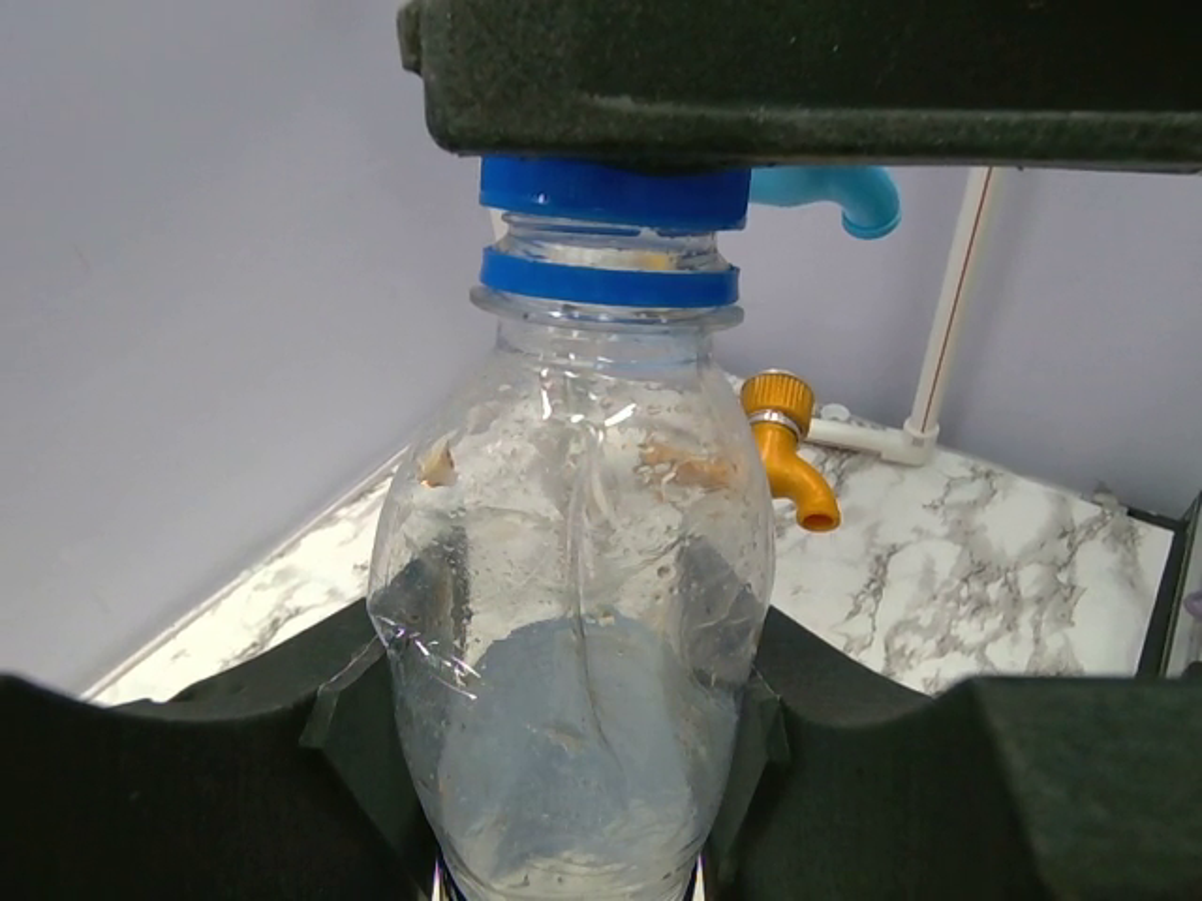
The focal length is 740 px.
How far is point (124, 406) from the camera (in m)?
0.592
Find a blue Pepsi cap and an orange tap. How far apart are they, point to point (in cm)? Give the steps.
Blue Pepsi cap: pixel (703, 201), depth ≈ 7.5 cm
Orange tap: pixel (778, 402), depth ≈ 36.8 cm
Difference across the image ≈ 7.6 cm
Depth difference = 36.8 − 7.5 = 29.3 cm
Distance = √(difference across the image² + depth difference²) = √(7.6² + 29.3²) = 30.3 cm
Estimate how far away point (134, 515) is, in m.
0.631
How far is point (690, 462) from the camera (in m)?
0.083
